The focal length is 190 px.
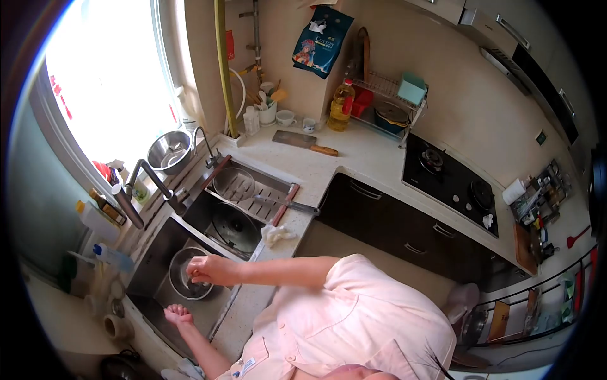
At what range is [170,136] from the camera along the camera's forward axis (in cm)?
63.3

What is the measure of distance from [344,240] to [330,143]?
77.9 cm

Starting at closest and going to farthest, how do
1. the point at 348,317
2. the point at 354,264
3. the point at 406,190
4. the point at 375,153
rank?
the point at 348,317 → the point at 354,264 → the point at 406,190 → the point at 375,153

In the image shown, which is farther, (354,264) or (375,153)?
(375,153)

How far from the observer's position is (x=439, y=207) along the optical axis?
2.629 feet

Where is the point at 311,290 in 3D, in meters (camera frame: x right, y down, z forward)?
(0.008, 0.189, 0.346)

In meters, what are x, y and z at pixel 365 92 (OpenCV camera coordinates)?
(0.311, -0.546, 0.908)

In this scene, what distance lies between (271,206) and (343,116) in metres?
0.55

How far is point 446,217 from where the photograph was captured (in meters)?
0.79

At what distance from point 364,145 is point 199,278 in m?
0.90

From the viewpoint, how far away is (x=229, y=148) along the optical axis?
2.729 ft

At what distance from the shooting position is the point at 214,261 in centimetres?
33.9

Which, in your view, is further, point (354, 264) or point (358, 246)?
point (358, 246)

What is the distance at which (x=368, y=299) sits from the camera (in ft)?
0.71

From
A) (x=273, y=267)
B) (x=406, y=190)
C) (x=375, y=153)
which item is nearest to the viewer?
(x=273, y=267)

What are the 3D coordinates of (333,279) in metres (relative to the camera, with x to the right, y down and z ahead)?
(0.046, 0.151, 0.318)

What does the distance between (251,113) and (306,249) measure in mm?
996

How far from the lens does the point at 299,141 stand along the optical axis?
3.122ft

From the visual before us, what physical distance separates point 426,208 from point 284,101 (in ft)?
3.02

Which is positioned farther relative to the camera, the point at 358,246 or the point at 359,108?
the point at 358,246

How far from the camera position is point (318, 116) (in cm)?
90.9

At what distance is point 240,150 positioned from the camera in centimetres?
83.8

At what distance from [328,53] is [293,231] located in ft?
2.15
